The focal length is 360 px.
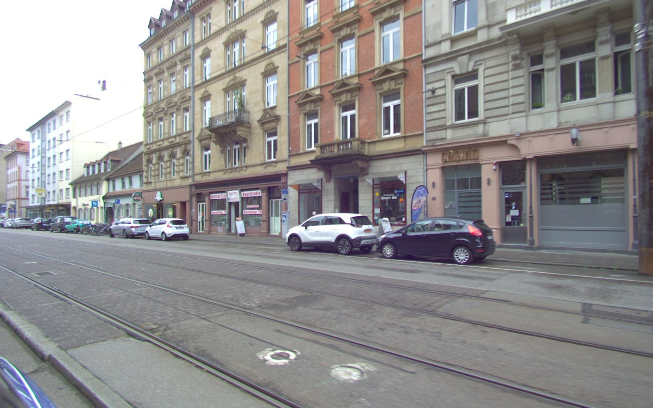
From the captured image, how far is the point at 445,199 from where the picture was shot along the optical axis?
16.5 m

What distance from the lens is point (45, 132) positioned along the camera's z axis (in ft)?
198

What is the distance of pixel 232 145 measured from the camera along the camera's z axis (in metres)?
26.7

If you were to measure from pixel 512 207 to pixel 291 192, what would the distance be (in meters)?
12.1

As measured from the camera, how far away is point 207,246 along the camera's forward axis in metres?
17.4

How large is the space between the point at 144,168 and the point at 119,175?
309 inches

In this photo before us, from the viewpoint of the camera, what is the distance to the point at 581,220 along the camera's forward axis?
1327cm

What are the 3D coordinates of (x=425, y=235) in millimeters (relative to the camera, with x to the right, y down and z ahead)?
(3185, 993, 11832)

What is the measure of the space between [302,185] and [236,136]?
292 inches

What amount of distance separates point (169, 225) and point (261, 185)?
6489 mm

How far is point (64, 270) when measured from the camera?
9.00m

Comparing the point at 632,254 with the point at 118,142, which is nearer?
the point at 632,254

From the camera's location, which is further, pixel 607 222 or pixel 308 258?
pixel 607 222

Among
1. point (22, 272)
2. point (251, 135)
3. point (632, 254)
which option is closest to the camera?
point (22, 272)

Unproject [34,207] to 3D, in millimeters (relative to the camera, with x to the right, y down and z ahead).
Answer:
(-54103, 625, 64896)

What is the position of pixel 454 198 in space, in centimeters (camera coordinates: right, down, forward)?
(564, -26, 1619)

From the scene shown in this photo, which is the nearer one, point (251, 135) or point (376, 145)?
point (376, 145)

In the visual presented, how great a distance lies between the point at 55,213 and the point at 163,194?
1417 inches

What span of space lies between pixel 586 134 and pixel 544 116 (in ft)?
5.03

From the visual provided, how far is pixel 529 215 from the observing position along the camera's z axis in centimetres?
1412

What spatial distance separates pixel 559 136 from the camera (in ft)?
43.7

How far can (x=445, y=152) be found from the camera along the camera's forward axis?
1615cm

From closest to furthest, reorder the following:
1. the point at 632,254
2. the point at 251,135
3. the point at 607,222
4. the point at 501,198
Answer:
the point at 632,254 < the point at 607,222 < the point at 501,198 < the point at 251,135
